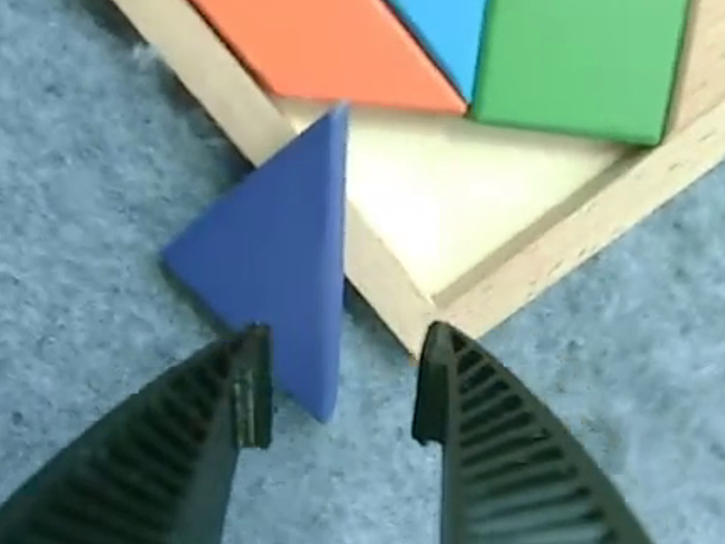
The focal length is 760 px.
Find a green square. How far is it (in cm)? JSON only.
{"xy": [588, 5], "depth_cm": 13.3}
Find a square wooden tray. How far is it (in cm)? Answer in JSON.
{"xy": [457, 245], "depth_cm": 14.9}
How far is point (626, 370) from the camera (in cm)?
15.8
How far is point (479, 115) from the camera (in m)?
0.136
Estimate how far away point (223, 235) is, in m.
0.141
